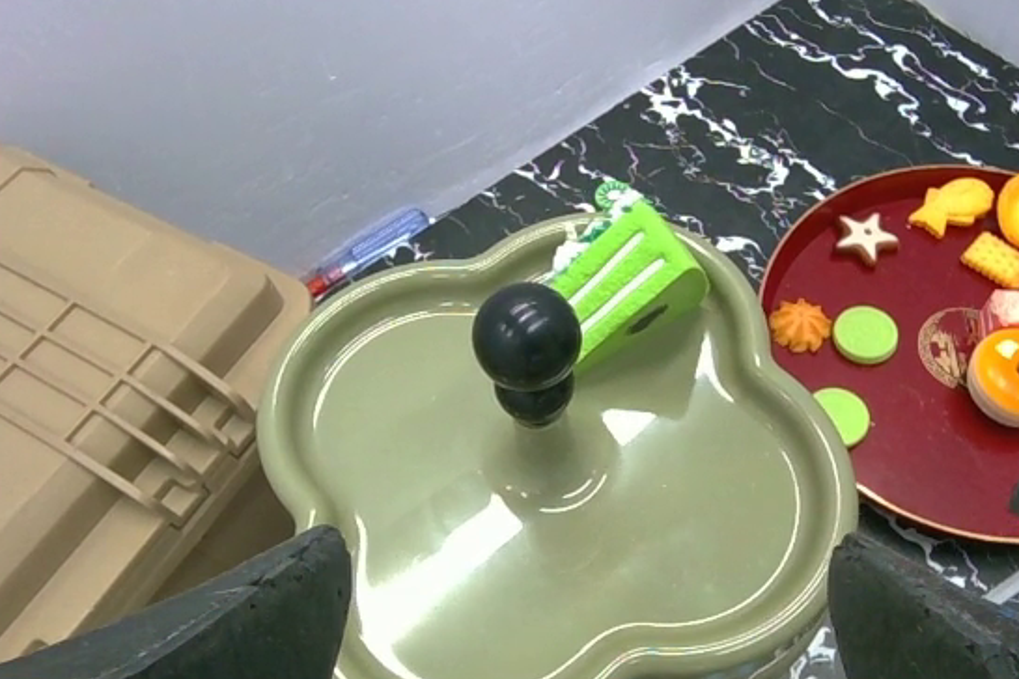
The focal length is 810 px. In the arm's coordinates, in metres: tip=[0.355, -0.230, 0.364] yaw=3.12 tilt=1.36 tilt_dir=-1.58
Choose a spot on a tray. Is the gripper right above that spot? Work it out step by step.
Tray: at (941, 461)
Going straight down, the gripper lands at: (599, 656)
Error right in the picture ~ 0.216 m
Error up in the picture ~ 0.182 m
Picture right, in the arm's axes = (cos(yaw), sin(yaw)) = (cos(3.12), sin(3.12)) = (-1.000, 0.022)
Picture up, in the arm's axes = (-sin(yaw), cos(yaw)) = (-0.022, -1.000)
Move = error right * picture right + error up * picture up = 0.216 * (-1.000, 0.022) + 0.182 * (-0.022, -1.000) = (-0.220, -0.177) m
Target = tip + move = (0.355, -0.230) + (-0.220, -0.177) = (0.135, -0.407) m
Distance to move = sqrt((-0.220)**2 + (-0.177)**2) = 0.282 m
Lined up (within 0.02 m)? 0.282 >= 0.02, so no
